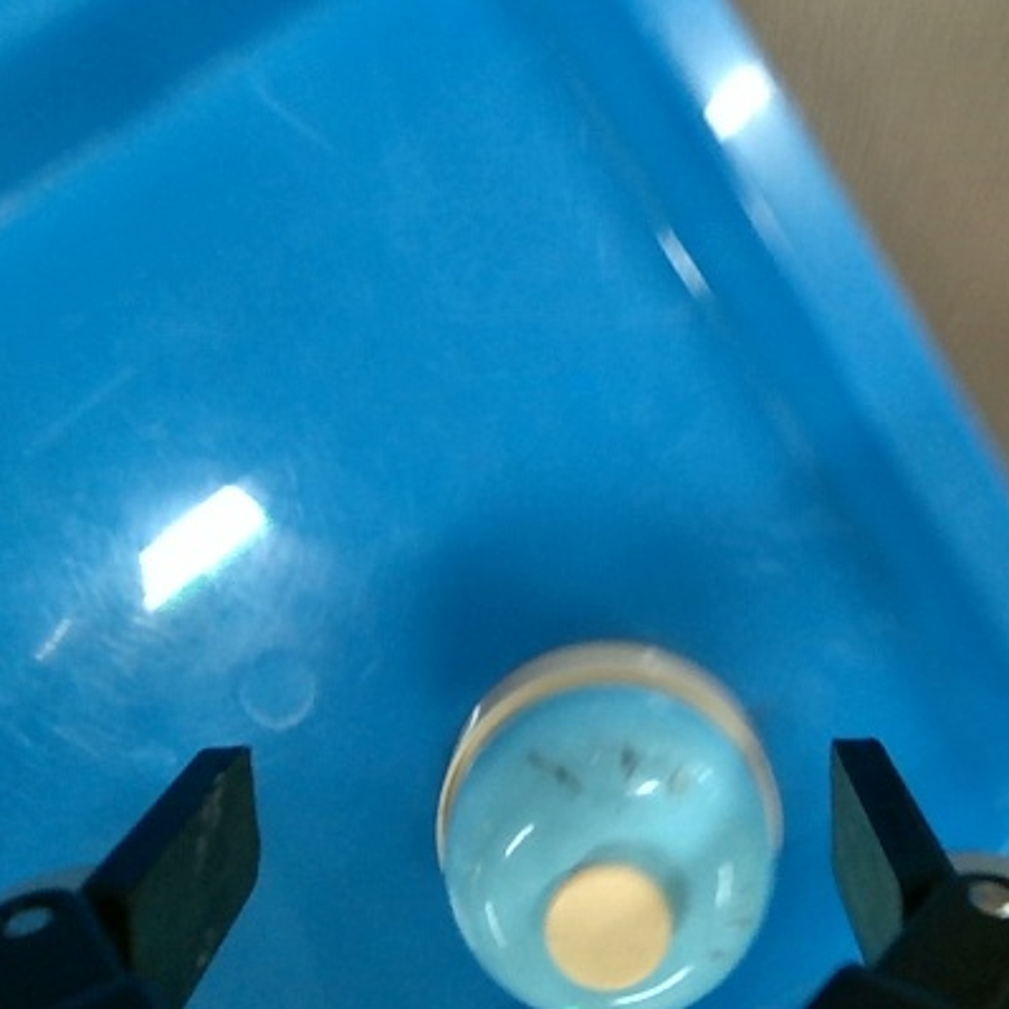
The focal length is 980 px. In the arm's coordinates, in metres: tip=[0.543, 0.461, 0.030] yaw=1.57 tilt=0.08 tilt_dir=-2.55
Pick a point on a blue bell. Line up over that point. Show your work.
Blue bell: pixel (608, 823)
Spot straight below the gripper: (543, 762)
Error right in the image ≈ 0.011 m
Error up in the image ≈ -0.006 m
Image right, in the arm's axes = (cos(yaw), sin(yaw)) = (cos(1.57), sin(1.57)) = (0.001, 1.000)
Image up, in the arm's axes = (-sin(yaw), cos(yaw)) = (-1.000, 0.001)
Move = error right · image right + error up · image up = 0.011 · (0.001, 1.000) + (-0.006) · (-1.000, 0.001) = (0.006, 0.011) m
Target = tip + move = (0.543, 0.461) + (0.006, 0.011) = (0.549, 0.472) m
Length of the move = √(0.006² + 0.011²) = 0.013 m
Lined up before moving (within 0.02 m)? 0.013 < 0.02, so yes
